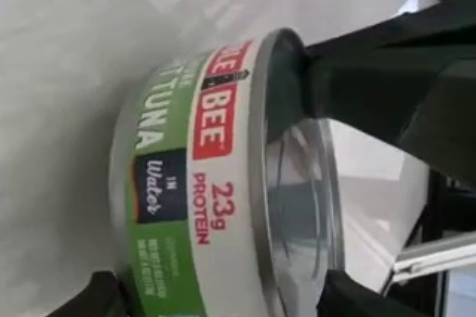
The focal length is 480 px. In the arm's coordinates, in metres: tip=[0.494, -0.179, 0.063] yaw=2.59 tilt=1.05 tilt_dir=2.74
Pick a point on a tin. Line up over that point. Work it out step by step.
Tin: at (217, 225)
Spot straight below the gripper: (221, 298)
Error right in the picture ≈ -0.014 m
Error up in the picture ≈ 0.021 m
Picture right, in the arm's axes = (cos(yaw), sin(yaw)) = (cos(2.59), sin(2.59)) = (-0.852, 0.524)
Picture up, in the arm's axes = (-sin(yaw), cos(yaw)) = (-0.524, -0.852)
Move = error right × picture right + error up × picture up = -0.014 × (-0.852, 0.524) + 0.021 × (-0.524, -0.852) = (0.001, -0.025) m
Goal = tip + move = (0.494, -0.179) + (0.001, -0.025) = (0.495, -0.204) m
Length of the move = √(0.001² + (-0.025)²) = 0.025 m
Lined up before moving (within 0.02 m)? 0.025 ≥ 0.02, so no
